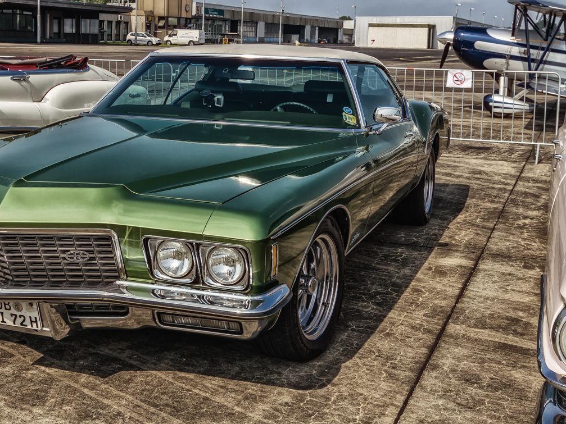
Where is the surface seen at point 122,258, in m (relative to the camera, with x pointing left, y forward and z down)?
(0.68, 3.31, 0.20)

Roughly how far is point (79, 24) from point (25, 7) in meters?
7.21

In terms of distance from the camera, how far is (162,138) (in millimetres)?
4294

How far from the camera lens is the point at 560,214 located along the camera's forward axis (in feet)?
10.6

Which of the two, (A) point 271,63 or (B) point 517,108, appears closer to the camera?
(A) point 271,63

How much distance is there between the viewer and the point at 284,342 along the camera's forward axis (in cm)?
377

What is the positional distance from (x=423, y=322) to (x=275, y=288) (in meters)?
1.57

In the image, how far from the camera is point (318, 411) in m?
3.46

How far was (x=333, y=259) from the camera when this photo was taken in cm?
414

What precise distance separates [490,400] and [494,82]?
1284 cm

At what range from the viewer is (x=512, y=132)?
38.7 ft

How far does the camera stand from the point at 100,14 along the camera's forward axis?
7485 cm

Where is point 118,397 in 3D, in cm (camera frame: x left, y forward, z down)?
(74, 352, 84)

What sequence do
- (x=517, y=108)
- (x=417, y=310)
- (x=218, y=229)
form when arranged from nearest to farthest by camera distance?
1. (x=218, y=229)
2. (x=417, y=310)
3. (x=517, y=108)

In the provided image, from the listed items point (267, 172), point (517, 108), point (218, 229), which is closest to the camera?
point (218, 229)

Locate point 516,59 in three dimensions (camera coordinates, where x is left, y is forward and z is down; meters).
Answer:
(-5.18, 18.11, -3.39)

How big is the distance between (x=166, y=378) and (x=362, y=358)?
1.00 m

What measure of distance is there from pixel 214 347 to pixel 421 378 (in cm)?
106

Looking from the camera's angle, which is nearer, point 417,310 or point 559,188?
point 559,188

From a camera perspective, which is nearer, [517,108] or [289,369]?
[289,369]

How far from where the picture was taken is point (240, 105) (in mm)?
4961

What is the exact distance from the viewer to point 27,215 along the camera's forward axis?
10.8 feet

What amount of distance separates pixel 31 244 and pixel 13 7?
6445 centimetres
